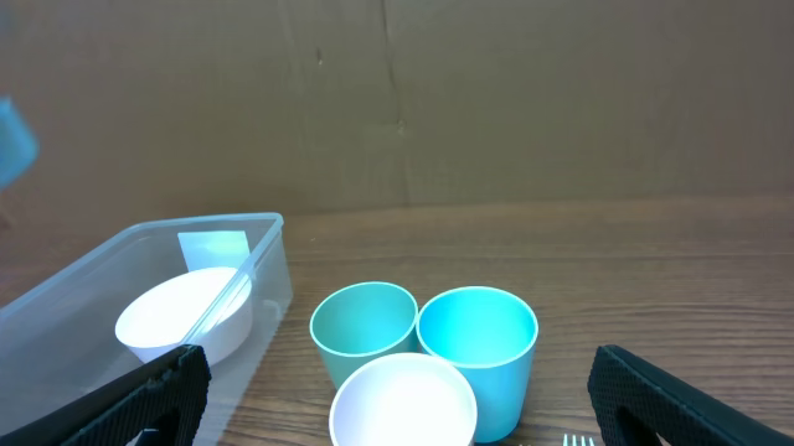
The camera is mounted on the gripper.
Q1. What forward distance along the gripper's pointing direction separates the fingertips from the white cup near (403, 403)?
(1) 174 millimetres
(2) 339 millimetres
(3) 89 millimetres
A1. 3

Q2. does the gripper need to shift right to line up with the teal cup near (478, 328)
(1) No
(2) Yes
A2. 2

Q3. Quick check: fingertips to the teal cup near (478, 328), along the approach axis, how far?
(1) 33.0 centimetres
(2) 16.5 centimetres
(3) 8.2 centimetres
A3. 2

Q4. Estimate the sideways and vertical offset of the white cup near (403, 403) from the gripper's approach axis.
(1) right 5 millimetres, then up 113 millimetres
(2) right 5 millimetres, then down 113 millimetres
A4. 2

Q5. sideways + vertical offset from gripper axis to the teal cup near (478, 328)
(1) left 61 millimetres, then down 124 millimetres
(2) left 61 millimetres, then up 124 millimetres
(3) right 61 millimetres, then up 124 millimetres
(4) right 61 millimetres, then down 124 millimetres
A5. 4

